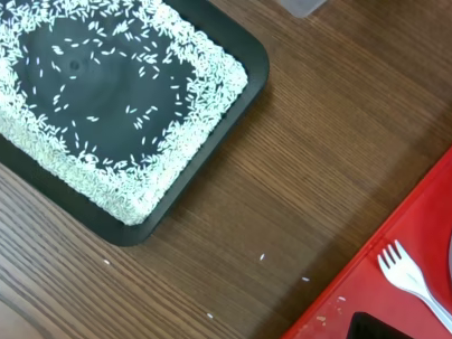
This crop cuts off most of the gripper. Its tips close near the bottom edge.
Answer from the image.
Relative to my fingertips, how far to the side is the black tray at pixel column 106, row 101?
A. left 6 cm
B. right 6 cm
A.
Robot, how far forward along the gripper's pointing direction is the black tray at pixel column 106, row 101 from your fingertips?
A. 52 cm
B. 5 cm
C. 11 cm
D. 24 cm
D.
